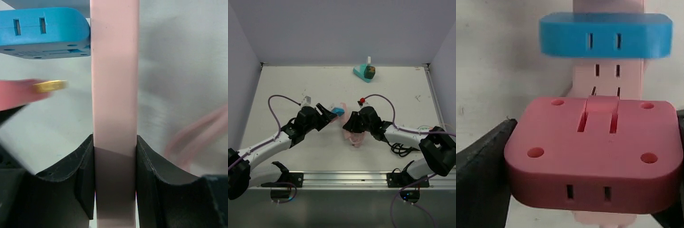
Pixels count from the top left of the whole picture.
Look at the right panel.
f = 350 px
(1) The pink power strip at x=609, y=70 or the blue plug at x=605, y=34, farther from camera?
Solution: pink power strip
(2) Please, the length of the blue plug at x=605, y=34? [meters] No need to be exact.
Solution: 0.06
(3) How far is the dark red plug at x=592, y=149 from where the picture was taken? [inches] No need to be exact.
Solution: 5
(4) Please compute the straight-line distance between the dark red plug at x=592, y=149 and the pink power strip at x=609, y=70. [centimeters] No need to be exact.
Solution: 6
